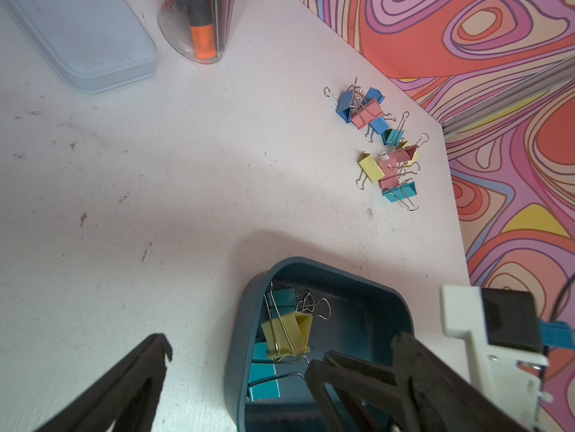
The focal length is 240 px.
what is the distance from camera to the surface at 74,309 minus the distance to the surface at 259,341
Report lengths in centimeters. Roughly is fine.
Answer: -7 centimetres
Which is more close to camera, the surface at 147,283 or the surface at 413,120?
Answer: the surface at 147,283
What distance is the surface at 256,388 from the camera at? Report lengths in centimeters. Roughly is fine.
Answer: 24 centimetres
